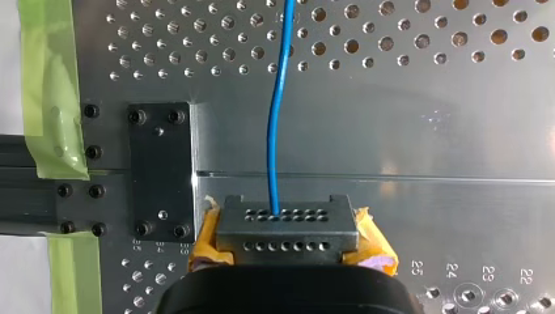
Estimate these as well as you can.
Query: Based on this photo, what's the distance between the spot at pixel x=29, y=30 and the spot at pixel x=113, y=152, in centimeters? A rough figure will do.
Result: I get 12 cm.
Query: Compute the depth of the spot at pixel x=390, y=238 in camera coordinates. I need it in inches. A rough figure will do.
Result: Its depth is about 10 in.
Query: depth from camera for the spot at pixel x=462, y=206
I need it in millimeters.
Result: I'd estimate 233 mm.
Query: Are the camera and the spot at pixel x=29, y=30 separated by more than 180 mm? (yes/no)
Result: Yes.
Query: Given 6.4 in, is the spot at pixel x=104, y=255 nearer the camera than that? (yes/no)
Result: No.
